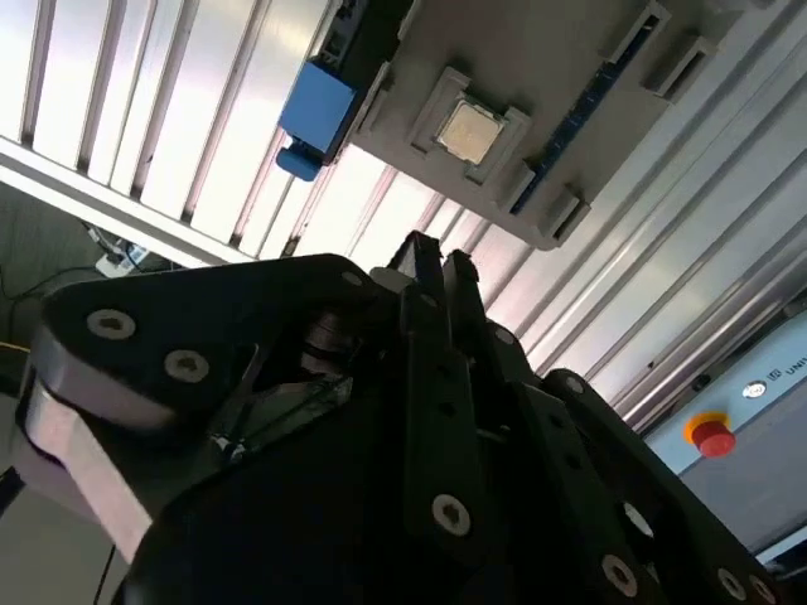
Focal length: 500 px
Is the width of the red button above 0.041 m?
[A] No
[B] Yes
A
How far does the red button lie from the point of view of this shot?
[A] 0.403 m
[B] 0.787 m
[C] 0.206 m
A
